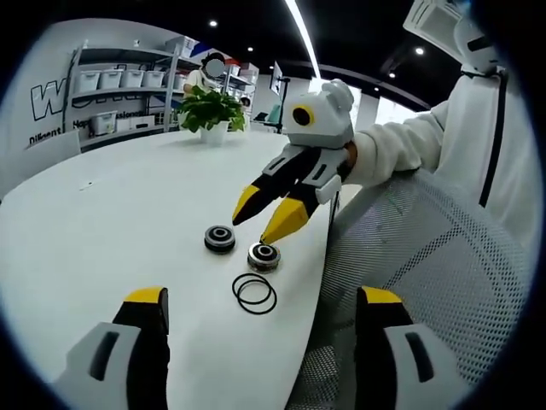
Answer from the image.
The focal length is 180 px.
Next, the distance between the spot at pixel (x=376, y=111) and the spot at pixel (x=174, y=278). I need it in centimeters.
607.7 cm
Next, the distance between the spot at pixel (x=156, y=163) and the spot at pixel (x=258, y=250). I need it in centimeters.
50.5 cm
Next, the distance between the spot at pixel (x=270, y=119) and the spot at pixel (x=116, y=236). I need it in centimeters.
219.3 cm
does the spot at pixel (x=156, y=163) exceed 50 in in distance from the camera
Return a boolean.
False
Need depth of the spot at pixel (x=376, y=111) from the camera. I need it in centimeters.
420.2 cm
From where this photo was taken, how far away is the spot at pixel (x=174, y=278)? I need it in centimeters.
17.8 cm
